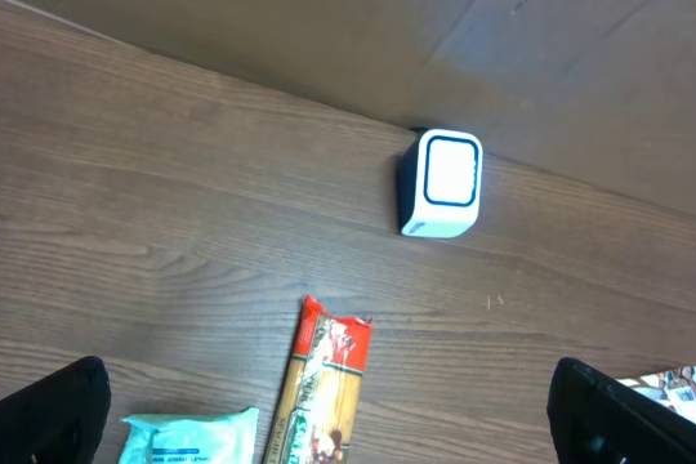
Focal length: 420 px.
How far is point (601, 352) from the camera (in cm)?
59.0
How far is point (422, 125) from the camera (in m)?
0.608
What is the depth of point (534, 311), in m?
0.582
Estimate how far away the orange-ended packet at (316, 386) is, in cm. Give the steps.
True size ~ 8.0 cm
Endpoints: (286, 379), (357, 397)
Size in the image = sqrt((357 - 286)**2 + (397 - 379)**2) = 73 px
Distance from the camera = focal length * true size / size in the image = 420 * 8.0 / 73 = 46.0 cm
